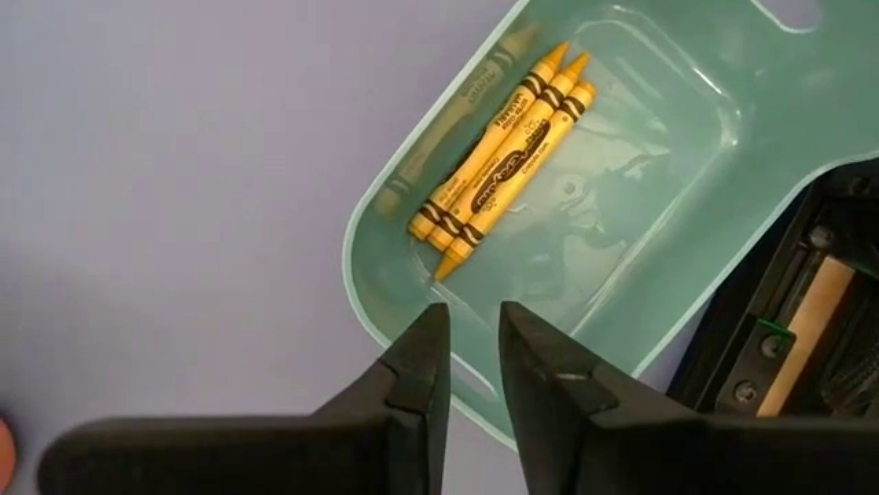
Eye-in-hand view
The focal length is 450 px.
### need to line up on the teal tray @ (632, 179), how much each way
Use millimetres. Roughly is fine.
65 mm to the right, then 18 mm up.

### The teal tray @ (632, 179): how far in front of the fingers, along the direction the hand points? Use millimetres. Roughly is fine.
77 mm.

